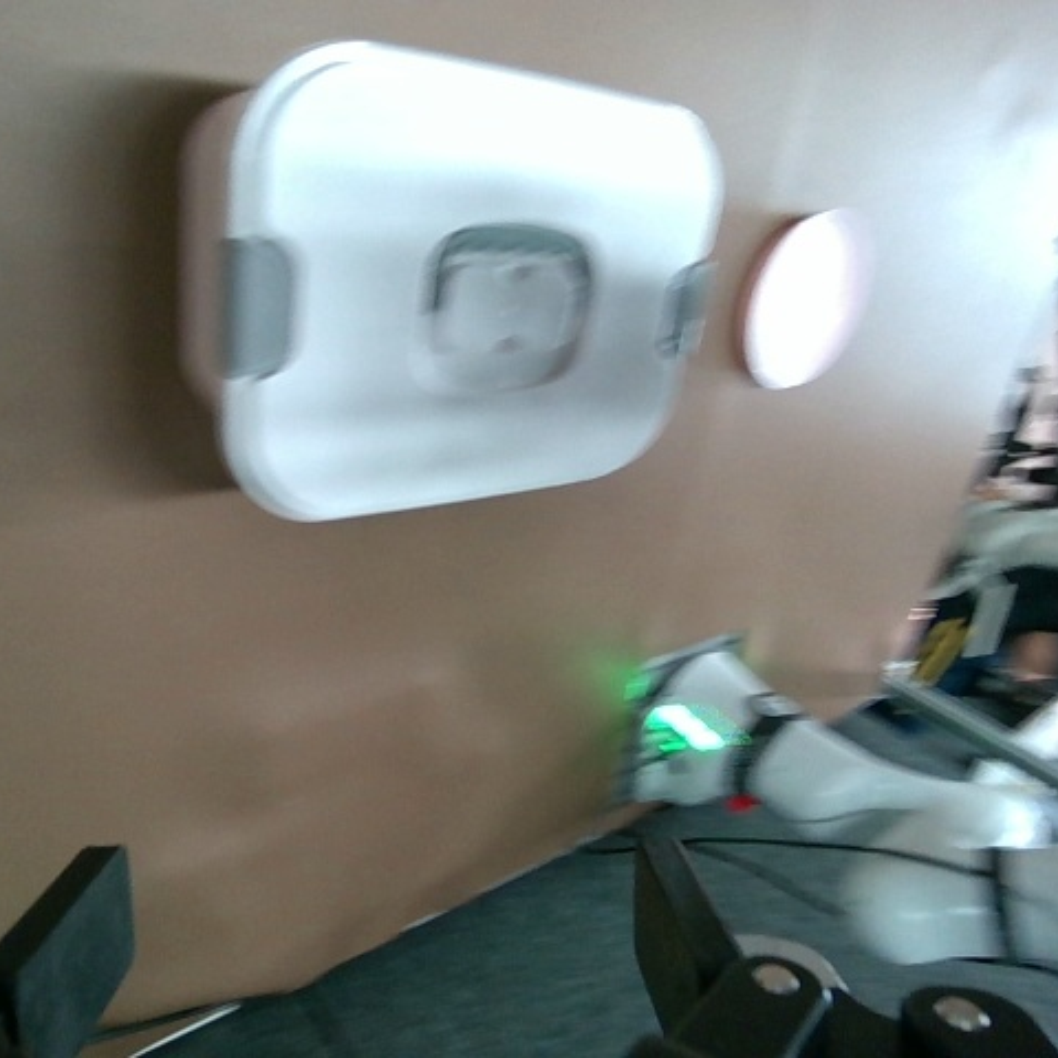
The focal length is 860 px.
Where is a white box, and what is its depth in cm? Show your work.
Pixel: (393, 419)
Opposite edges: (456, 501), (481, 63)
Size in the image = √((481 − 456)² + (501 − 63)²) = 439 px
Physical size ≈ 24.2 cm
Depth = focal length × physical size ÷ size in the image = 860 × 24.2 ÷ 439 = 47.4 cm
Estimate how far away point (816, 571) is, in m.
1.220
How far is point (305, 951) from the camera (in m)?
0.882
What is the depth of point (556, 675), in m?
0.942
